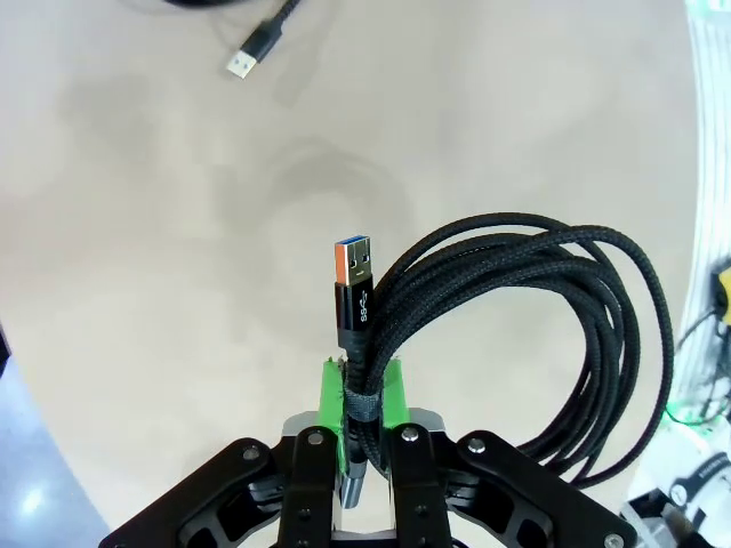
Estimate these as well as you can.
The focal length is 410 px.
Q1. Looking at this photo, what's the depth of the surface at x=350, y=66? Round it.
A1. Approximately 22 cm.

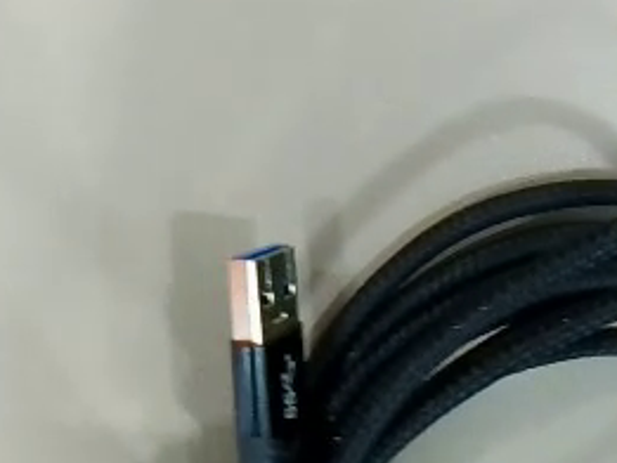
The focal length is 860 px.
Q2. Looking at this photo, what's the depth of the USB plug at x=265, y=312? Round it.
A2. Approximately 12 cm.

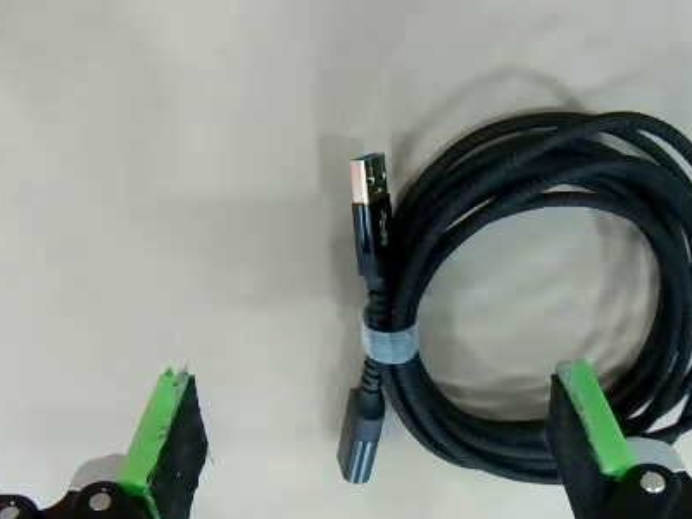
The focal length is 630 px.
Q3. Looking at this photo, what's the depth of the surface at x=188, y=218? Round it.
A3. Approximately 19 cm.

